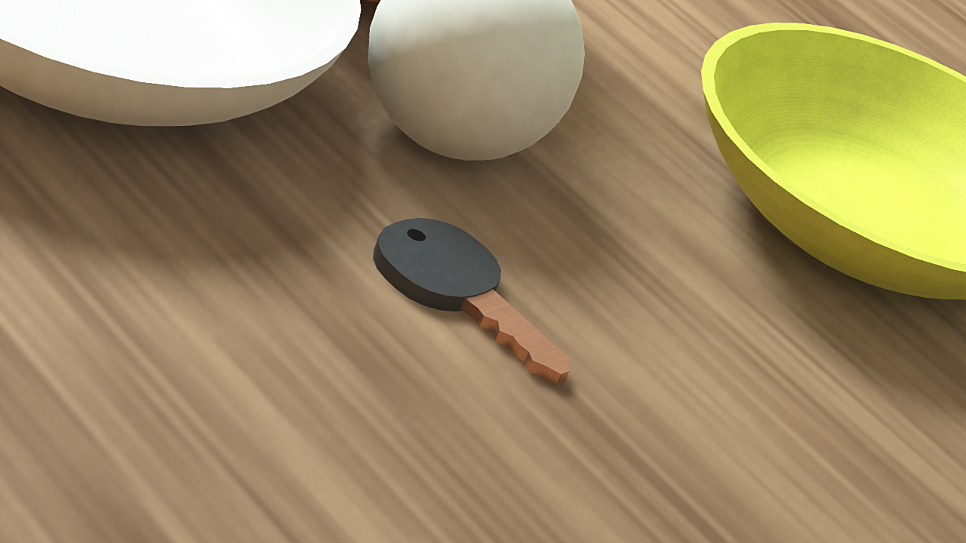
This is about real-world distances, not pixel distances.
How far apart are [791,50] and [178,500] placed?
0.744 ft

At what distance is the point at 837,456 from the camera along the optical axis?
1.478ft

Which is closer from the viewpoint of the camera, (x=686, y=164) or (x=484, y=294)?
(x=484, y=294)

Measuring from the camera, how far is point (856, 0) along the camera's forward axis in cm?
63.1

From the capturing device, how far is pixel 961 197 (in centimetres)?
54.3

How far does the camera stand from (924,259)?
47.5 centimetres

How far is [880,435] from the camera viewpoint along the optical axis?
0.461 meters

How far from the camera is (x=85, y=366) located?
398 mm

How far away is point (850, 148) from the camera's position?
54.8cm

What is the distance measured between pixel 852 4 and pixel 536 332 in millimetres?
221

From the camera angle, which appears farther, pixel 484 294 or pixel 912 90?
pixel 912 90

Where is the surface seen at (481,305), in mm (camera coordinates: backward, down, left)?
(-447, 7, 0)

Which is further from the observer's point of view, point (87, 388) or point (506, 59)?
point (506, 59)

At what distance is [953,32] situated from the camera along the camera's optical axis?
0.635m

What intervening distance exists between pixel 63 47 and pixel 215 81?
5.0 cm

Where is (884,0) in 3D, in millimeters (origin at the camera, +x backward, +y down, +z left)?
(-637, -76, -112)

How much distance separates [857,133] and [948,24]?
0.335 ft
